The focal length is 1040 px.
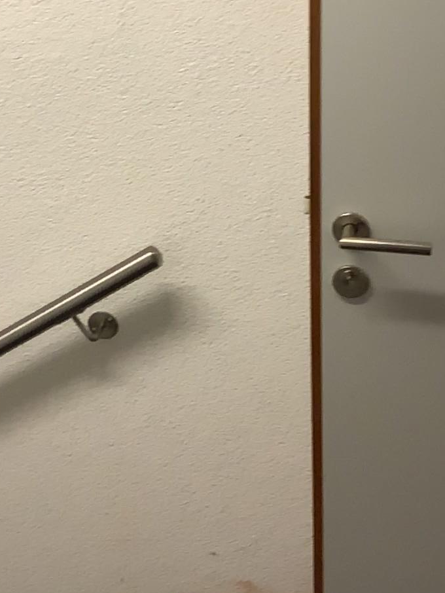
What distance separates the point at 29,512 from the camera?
88.5 inches

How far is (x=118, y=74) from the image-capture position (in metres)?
1.77

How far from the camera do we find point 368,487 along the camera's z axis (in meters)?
1.73

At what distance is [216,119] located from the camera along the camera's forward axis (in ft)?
5.83

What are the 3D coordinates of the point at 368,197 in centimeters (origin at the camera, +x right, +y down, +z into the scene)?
(21, -14, 150)

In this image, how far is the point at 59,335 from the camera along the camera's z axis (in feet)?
6.63

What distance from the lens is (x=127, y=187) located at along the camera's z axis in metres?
1.87

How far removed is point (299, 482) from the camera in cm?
199

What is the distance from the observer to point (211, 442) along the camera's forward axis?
2083 millimetres

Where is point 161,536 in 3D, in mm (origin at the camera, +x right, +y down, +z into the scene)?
(-126, 486, 2214)

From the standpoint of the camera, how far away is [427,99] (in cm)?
142

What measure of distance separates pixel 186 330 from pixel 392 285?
0.54m

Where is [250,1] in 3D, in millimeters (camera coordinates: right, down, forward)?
(48, -479, 1664)
